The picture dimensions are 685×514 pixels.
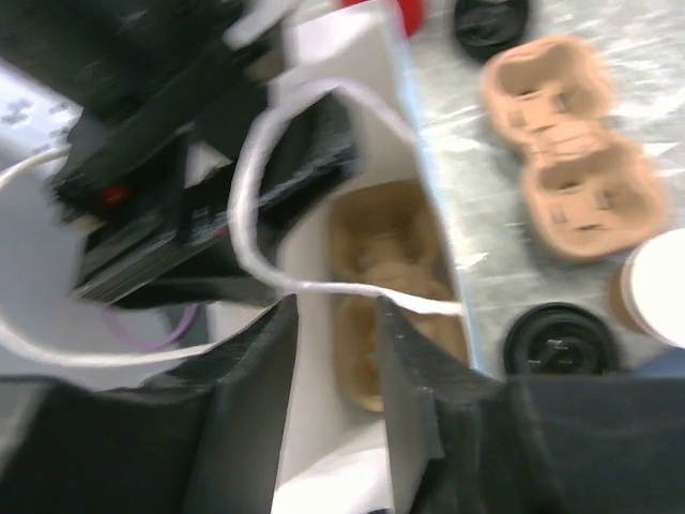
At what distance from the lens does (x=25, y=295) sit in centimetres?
53.1

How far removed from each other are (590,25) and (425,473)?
1.807ft

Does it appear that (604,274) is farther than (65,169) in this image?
Yes

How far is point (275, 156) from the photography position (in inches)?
4.13

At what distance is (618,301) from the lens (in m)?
0.360

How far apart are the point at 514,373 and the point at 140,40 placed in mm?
313

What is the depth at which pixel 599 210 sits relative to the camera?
0.399 meters

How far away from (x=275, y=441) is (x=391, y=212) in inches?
12.77

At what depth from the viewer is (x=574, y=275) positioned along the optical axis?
416mm

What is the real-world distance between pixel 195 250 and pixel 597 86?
1.323 ft

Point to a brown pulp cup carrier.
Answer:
(380, 278)

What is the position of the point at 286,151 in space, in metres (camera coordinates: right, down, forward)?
(-0.016, -0.025, 0.103)

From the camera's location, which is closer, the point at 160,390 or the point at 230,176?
the point at 160,390

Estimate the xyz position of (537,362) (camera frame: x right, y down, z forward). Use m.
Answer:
(0.140, 0.081, 0.314)

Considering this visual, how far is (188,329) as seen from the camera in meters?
0.476

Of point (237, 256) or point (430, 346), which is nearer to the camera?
point (430, 346)

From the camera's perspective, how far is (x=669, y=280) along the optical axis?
12.08 inches

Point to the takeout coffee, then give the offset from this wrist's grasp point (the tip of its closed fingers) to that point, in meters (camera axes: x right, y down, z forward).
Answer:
(655,292), offset (0.230, 0.010, 0.157)

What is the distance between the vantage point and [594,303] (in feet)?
1.337
